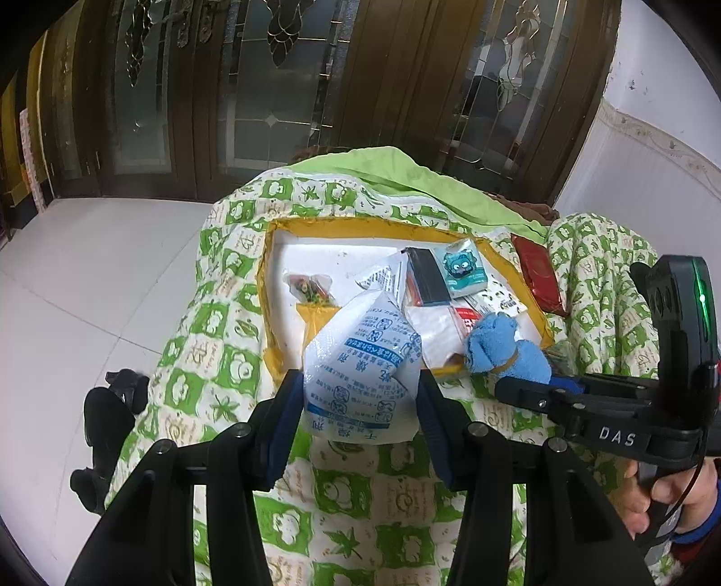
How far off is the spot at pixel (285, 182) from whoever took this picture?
14 inches

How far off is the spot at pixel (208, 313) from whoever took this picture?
10 inches

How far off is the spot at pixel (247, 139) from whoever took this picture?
38 inches

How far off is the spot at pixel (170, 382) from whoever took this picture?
8 inches

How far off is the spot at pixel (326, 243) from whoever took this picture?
13 inches

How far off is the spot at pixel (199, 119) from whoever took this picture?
34 inches

